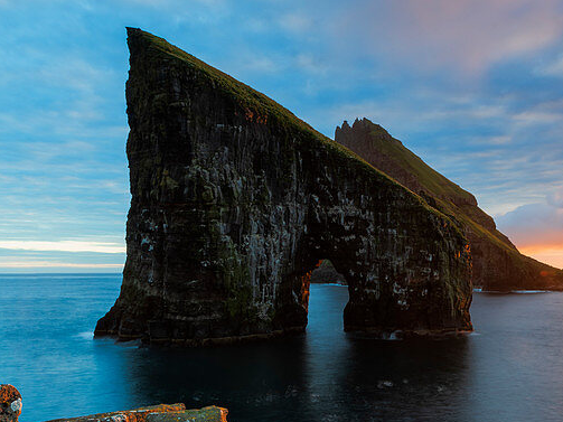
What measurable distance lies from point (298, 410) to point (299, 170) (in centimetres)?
3809

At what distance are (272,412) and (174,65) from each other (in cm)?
4266

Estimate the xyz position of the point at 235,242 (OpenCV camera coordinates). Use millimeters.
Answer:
(-5063, 4423, 60111)

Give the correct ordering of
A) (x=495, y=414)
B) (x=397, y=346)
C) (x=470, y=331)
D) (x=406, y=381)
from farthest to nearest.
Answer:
(x=470, y=331), (x=397, y=346), (x=406, y=381), (x=495, y=414)

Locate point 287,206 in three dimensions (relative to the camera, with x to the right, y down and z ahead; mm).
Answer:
(1525, -175, 64325)

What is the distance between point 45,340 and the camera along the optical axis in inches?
2688

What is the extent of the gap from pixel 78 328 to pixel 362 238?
159ft

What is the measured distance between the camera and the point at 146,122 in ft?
211

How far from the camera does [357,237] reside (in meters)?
64.1

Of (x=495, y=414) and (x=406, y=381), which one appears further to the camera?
(x=406, y=381)

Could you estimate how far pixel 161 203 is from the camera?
6032 centimetres

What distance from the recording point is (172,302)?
195 feet

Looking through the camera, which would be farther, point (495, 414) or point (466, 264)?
point (466, 264)

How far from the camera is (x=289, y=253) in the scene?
64.1 meters

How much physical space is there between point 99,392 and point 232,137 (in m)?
33.2

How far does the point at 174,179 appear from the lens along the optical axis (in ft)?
196

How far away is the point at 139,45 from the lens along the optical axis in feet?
217

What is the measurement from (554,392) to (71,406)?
4010cm

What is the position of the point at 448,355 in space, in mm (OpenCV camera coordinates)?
(20499, 17660, 51367)

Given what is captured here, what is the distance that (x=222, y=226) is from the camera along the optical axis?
59.2 metres

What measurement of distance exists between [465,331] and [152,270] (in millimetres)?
46771

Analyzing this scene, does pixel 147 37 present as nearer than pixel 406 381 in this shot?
No

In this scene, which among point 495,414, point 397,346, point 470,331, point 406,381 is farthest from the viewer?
point 470,331
